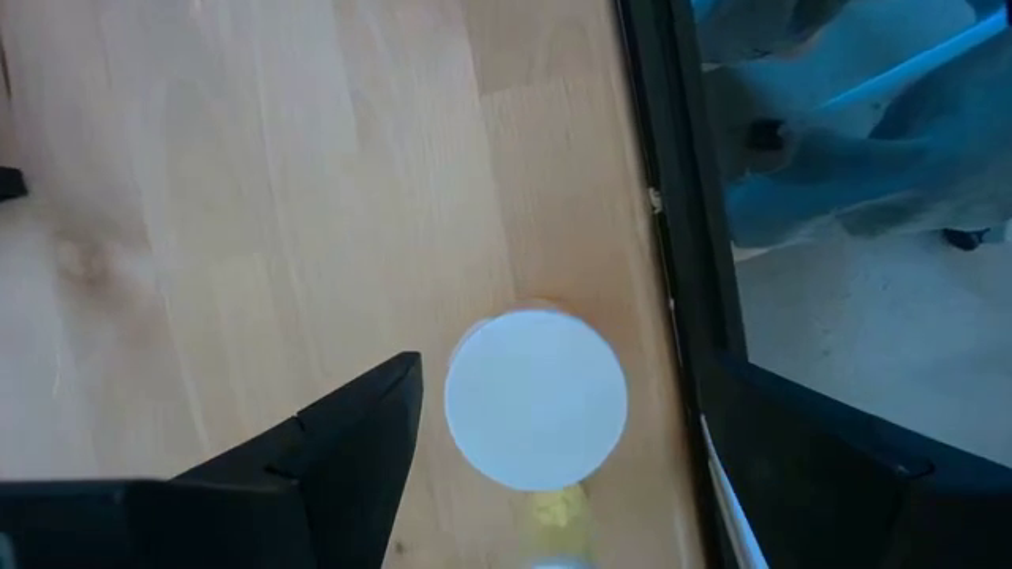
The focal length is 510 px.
Question: Verify: width of the white cap near (535, 381) > 0.7 inches? Return a boolean.
Answer: true

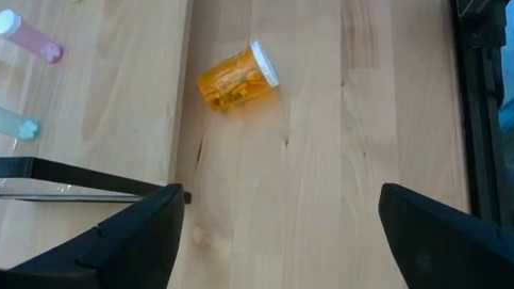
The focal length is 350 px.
Question: Verify: width of the yellowish pill bottle near (241, 79) > 3 inches? Return a boolean.
Answer: false

